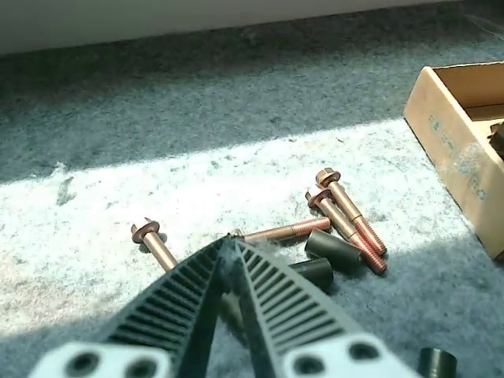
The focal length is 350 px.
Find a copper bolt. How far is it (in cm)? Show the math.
Location: (327, 177)
Opposite edges: (321, 170), (384, 245)
Size in pixels = sqrt((384 - 321)^2 + (245 - 170)^2) = 98 px
True size: about 7.0 cm
Distance = focal length * true size / size in pixels = 350 * 7.0 / 98 = 25.0 cm
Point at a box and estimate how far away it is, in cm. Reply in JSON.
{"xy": [459, 88], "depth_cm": 31.3}
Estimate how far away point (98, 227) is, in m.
0.257
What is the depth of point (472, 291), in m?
0.226
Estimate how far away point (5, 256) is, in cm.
24.4
